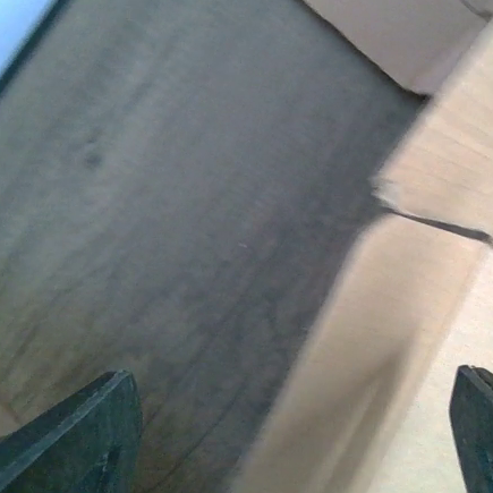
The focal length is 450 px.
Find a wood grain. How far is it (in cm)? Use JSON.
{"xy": [149, 211], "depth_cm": 27.7}
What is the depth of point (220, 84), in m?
0.279
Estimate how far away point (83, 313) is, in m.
0.276
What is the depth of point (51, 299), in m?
0.282
